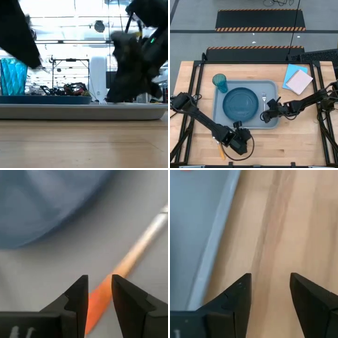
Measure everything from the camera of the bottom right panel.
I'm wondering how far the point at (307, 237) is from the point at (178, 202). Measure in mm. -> 143 mm
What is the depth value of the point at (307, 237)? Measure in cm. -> 15.1 cm
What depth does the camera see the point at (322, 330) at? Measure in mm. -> 63 mm
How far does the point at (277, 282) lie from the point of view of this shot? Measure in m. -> 0.143 m
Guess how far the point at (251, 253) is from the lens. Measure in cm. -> 15.1 cm
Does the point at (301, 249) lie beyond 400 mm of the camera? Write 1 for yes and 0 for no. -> 0
